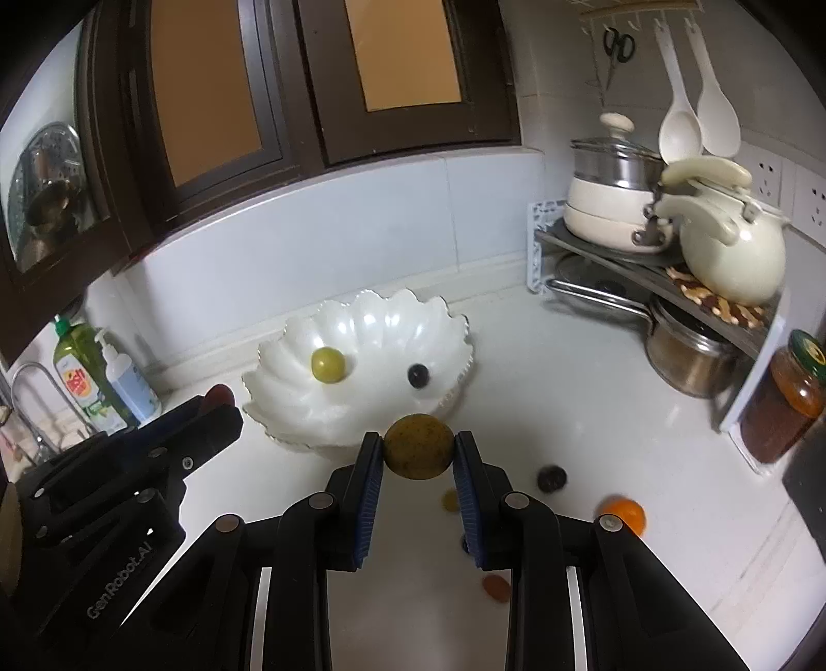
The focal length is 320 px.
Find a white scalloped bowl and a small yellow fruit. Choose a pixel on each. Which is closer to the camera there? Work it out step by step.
White scalloped bowl: at (382, 336), depth ≈ 46.7 cm
Small yellow fruit: at (328, 366), depth ≈ 39.3 cm
Depths: 39.3 < 46.7
Closer: small yellow fruit
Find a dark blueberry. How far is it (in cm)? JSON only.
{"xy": [417, 373], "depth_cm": 37.7}
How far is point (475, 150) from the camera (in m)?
0.45
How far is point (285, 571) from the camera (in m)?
0.05
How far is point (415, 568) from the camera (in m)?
0.23
